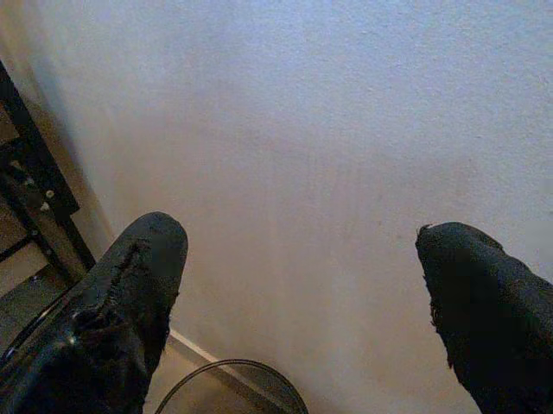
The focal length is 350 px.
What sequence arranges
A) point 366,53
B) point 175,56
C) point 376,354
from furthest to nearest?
point 376,354
point 175,56
point 366,53

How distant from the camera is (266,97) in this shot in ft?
0.970

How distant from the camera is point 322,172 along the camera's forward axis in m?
0.311

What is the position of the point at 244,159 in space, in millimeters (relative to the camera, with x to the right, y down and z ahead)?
(-32, -44, 355)

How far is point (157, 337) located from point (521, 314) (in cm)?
7.2

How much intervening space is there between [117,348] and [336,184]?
0.265 meters

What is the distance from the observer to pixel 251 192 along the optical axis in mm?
380

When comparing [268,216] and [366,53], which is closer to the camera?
[366,53]

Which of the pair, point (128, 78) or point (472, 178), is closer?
point (472, 178)

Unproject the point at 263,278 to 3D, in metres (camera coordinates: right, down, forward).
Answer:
(-0.018, 0.100, 0.467)

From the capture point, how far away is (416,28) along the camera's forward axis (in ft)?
0.691

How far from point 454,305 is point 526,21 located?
178 millimetres

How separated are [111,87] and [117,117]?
44 mm

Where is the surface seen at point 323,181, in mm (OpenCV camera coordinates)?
(43, -19, 318)

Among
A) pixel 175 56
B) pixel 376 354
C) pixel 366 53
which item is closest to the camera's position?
pixel 366 53

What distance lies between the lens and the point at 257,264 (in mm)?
455

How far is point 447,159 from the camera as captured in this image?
0.803ft

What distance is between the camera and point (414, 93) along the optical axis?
23.3 cm

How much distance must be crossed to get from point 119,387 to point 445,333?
0.076 m

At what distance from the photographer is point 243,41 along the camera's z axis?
277 millimetres

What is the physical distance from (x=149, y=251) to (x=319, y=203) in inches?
10.45

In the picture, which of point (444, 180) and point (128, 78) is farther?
point (128, 78)

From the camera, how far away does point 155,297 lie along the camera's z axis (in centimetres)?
7.5
